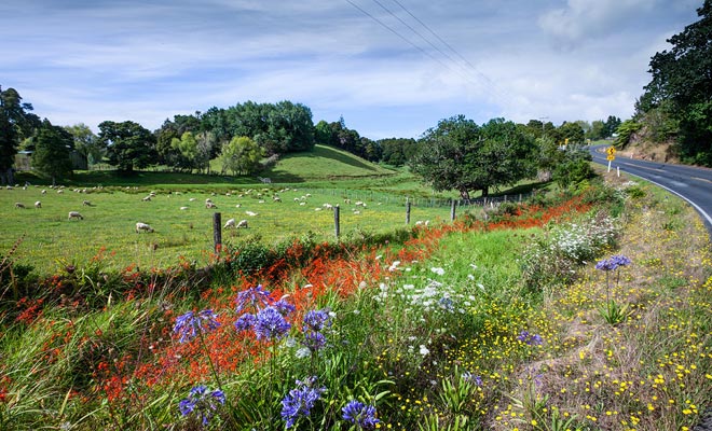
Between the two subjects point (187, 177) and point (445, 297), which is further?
point (187, 177)

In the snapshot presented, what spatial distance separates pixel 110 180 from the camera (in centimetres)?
5388

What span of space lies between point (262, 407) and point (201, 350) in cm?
187

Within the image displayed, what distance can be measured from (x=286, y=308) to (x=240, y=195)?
129 ft

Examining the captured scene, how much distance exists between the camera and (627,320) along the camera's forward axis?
500cm

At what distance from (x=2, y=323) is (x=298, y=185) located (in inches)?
2160

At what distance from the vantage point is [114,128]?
5850 cm

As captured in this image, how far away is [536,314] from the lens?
5.83m

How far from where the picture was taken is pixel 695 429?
123 inches

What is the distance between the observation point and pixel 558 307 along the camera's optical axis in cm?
602

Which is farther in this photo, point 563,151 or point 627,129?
point 627,129

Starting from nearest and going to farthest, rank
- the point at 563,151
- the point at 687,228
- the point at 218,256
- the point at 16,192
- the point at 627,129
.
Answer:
the point at 218,256 < the point at 687,228 < the point at 16,192 < the point at 563,151 < the point at 627,129

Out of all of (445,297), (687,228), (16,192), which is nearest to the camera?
(445,297)

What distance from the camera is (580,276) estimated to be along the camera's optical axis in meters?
7.79

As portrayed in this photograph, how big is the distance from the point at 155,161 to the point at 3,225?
53361 millimetres

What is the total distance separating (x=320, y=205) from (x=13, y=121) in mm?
69132

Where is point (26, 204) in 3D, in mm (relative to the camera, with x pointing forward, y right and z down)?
(24422, -24067, -827)

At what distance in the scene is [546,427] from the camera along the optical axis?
3.10 metres

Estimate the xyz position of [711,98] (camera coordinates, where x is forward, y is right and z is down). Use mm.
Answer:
(30625, 32550, -10718)

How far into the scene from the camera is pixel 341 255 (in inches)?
432

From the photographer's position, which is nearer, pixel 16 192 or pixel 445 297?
pixel 445 297

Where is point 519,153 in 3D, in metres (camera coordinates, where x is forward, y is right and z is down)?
(42.03, 20.54, -7.80)

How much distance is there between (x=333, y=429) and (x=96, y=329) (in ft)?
13.6
